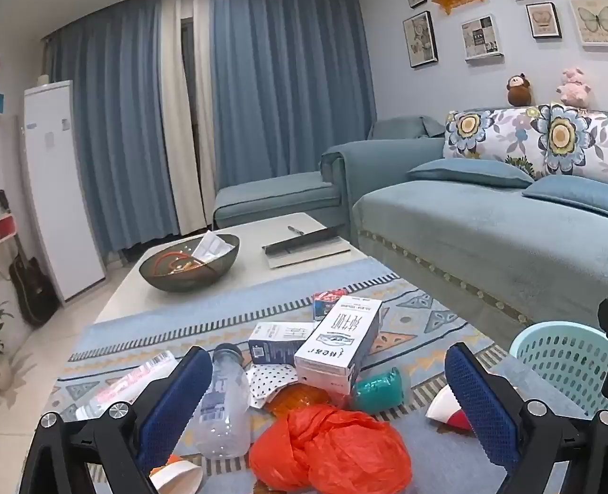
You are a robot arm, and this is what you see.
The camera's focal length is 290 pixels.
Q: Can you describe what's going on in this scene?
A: This is a living room seen from behind a pair of open gripper fingers, facing a table with a patterned cloth. Small boxes, a clear plastic bottle, a crumpled plastic bag and other clutter are piled on it, with a bowl farther back. Beyond the table are a sofa with cushions, tall curtains and framed pictures on the wall.
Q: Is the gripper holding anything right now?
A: No, its jaws look empty.
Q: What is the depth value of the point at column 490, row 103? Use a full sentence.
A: Looking through the camera, the point at column 490, row 103 is about 1.325 metres away.
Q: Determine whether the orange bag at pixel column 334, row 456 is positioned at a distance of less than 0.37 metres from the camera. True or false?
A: true
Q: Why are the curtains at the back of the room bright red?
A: The curtains are actually blue, with cream-coloured panels between them.
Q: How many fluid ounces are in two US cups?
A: 16 fluid ounces
